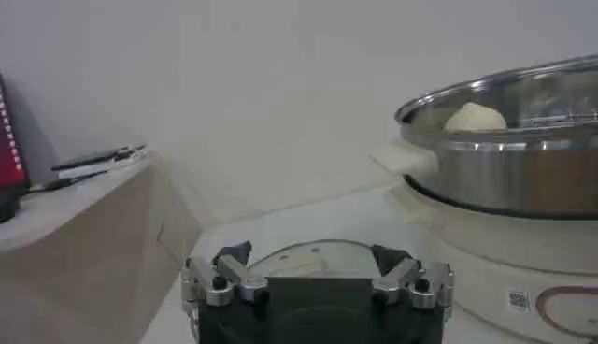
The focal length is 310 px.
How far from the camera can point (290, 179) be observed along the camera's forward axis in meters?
0.725

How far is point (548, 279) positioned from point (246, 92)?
0.577 metres

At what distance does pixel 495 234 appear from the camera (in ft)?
0.883

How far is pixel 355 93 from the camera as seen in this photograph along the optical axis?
0.650 meters

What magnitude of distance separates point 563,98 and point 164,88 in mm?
695

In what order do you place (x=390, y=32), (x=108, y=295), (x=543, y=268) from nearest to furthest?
(x=543, y=268)
(x=390, y=32)
(x=108, y=295)

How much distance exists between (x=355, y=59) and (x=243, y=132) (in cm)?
28.5

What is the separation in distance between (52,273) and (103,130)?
1.525 ft

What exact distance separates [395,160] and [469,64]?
17.75 inches

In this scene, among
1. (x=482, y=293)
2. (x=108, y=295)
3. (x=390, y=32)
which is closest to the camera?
(x=482, y=293)

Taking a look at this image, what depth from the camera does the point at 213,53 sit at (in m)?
0.635

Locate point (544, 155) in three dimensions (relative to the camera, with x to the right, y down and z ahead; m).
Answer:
(0.175, -0.012, 0.216)

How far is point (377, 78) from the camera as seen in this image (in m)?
0.638

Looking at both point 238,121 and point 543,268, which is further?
point 238,121

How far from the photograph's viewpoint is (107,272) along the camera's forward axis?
2.744 feet

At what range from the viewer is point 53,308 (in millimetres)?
890

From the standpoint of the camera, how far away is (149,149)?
0.711m

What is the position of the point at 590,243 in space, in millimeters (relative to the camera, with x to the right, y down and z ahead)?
(217, 53, 227)

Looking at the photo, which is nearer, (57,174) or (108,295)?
(57,174)

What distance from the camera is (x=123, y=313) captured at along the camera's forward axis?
886 mm

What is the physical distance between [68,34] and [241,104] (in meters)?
0.379

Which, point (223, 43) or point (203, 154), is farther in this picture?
point (203, 154)

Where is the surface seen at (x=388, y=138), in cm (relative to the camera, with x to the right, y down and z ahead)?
(20.2, -7.4, 68.0)
